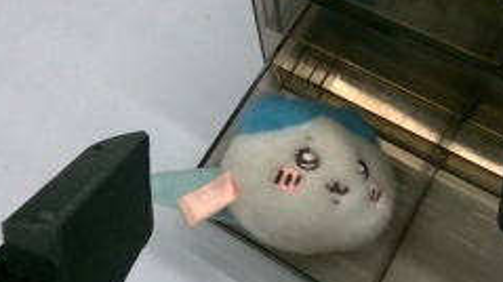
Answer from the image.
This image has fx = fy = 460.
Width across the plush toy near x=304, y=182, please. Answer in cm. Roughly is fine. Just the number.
6
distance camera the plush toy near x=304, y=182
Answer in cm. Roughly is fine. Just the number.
14
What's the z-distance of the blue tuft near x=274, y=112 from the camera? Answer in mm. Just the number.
155
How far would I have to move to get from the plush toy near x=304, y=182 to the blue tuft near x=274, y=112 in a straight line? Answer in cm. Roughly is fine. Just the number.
3
